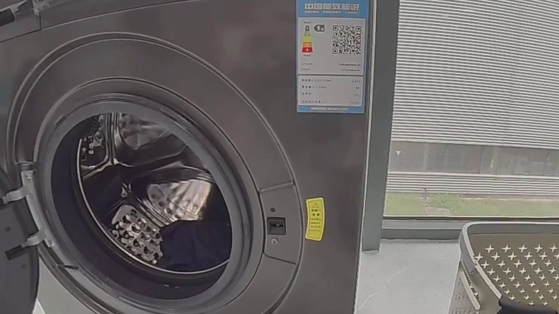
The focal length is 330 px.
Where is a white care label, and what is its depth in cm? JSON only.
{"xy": [331, 25], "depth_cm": 28.3}
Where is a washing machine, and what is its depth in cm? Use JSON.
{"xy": [161, 59], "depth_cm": 30.9}
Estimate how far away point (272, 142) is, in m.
0.341
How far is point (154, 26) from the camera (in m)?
0.289
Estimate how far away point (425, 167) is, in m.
1.178
